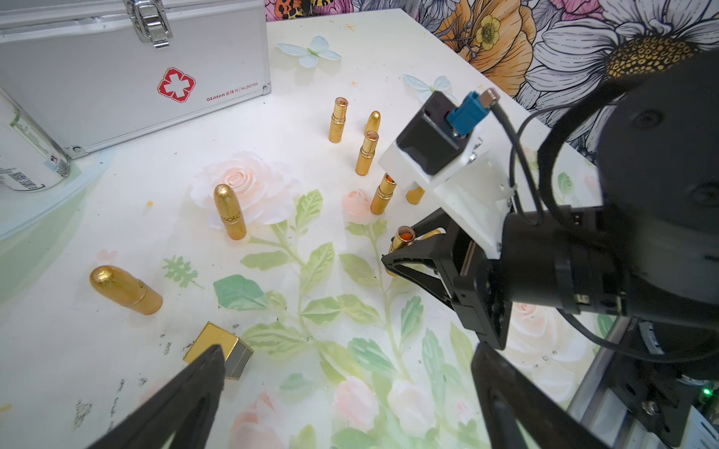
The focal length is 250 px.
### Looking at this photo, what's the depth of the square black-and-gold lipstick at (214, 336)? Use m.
0.159 meters

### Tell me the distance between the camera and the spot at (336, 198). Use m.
0.325 meters

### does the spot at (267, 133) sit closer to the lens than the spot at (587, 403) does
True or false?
False

